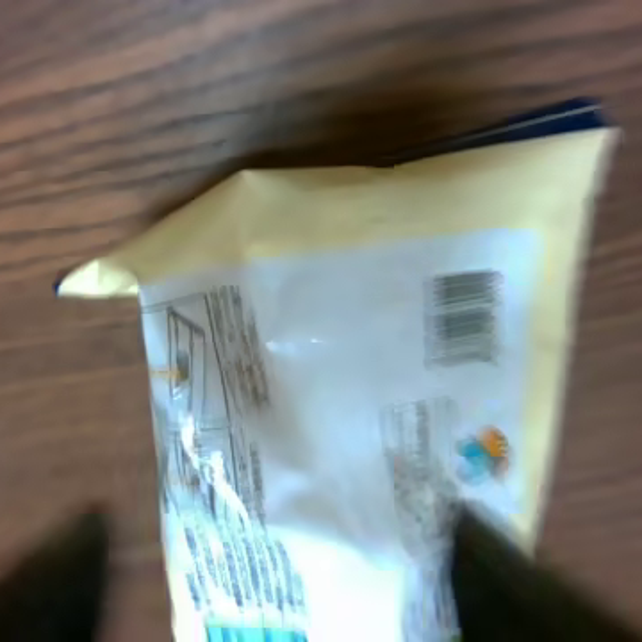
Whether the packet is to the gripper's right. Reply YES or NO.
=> YES
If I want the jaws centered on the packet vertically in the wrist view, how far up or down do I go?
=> 0.029 m up
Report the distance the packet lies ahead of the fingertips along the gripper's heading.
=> around 0.032 m
